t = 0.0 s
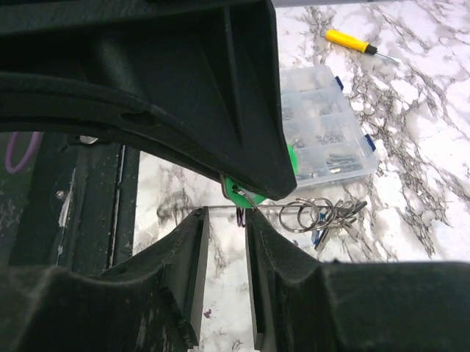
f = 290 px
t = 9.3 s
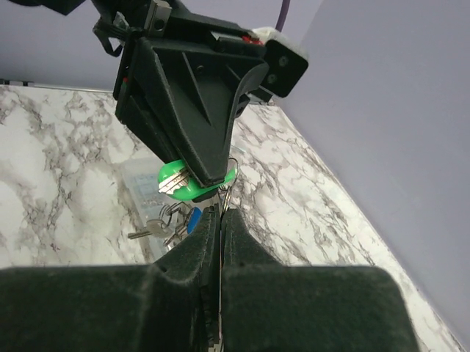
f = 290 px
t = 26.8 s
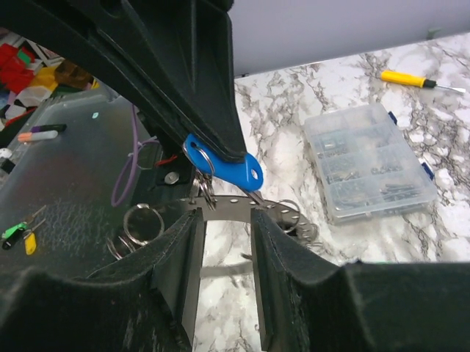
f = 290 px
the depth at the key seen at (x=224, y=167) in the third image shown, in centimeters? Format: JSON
{"result_cm": 13.4}
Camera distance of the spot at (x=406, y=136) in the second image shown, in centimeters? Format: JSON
{"result_cm": 61.1}
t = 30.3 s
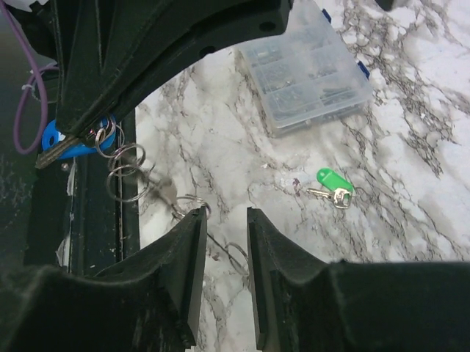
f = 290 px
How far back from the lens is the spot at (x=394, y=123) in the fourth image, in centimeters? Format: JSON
{"result_cm": 38.5}
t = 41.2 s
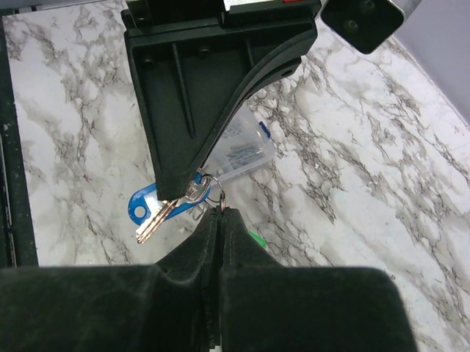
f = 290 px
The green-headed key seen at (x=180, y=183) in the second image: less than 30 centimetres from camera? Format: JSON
{"result": true}
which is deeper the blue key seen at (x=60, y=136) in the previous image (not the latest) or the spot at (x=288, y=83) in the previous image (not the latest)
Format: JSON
{"result": "spot at (x=288, y=83) in the previous image (not the latest)"}
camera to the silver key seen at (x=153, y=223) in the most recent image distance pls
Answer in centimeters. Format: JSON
{"result_cm": 15.7}
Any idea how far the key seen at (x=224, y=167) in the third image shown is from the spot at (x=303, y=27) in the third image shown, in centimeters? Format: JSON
{"result_cm": 67.8}
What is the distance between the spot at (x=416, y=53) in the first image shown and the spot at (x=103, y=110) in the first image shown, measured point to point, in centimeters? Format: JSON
{"result_cm": 64.4}
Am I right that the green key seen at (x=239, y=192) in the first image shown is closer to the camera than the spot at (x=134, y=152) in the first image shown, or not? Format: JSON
{"result": true}
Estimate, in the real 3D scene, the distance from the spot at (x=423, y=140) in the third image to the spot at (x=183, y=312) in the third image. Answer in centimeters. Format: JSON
{"result_cm": 50.8}
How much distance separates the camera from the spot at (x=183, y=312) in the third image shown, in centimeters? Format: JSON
{"result_cm": 10.4}
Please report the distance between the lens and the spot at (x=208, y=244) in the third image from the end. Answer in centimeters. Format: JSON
{"result_cm": 45.2}
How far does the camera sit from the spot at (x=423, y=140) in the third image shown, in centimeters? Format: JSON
{"result_cm": 47.5}
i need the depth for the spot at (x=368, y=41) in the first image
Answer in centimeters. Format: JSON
{"result_cm": 56.4}
